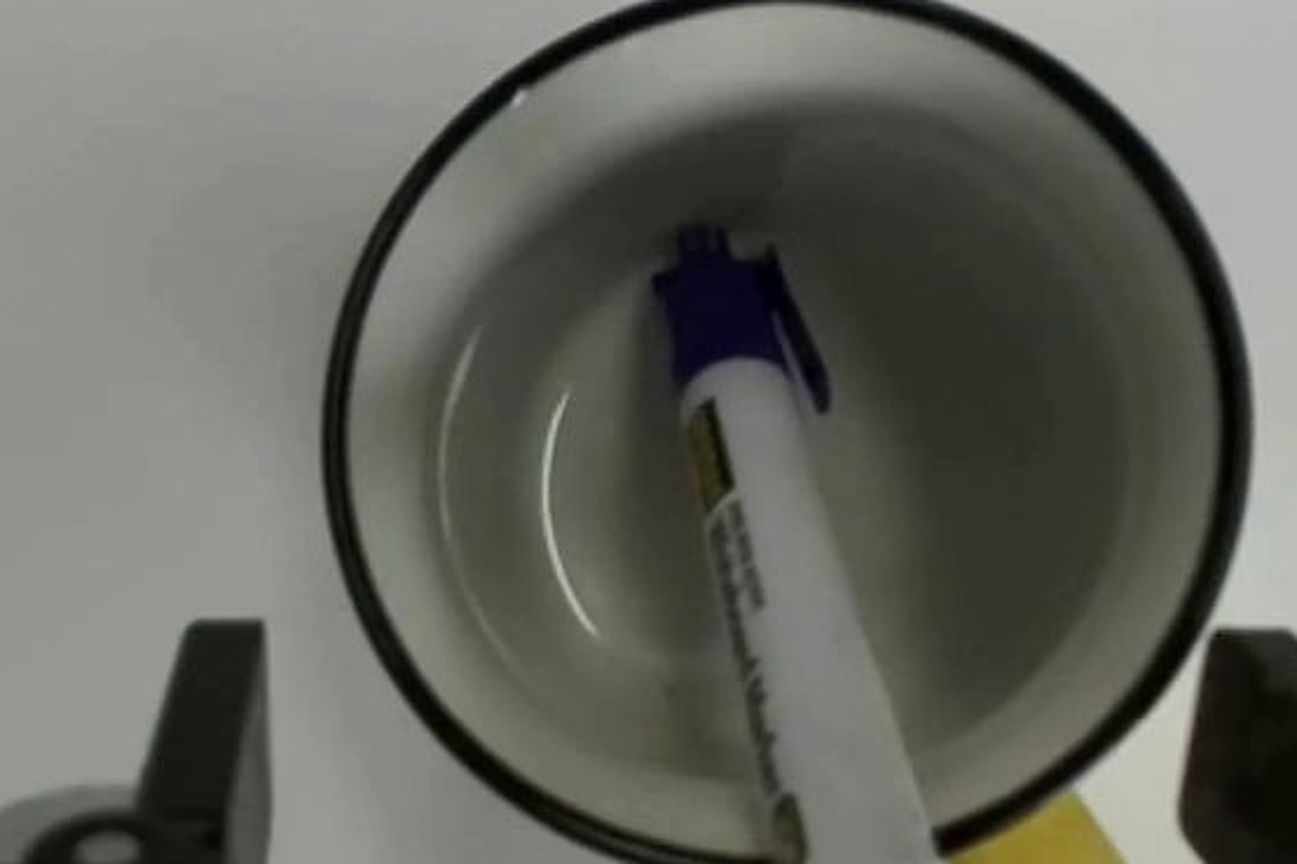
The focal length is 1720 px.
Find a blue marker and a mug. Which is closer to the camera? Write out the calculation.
Blue marker: pixel (818, 642), depth ≈ 17.9 cm
Mug: pixel (993, 406), depth ≈ 22.2 cm
Depths: 17.9 < 22.2
Answer: blue marker
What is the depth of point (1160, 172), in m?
0.174
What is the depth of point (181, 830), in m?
0.122
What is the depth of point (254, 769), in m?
0.139
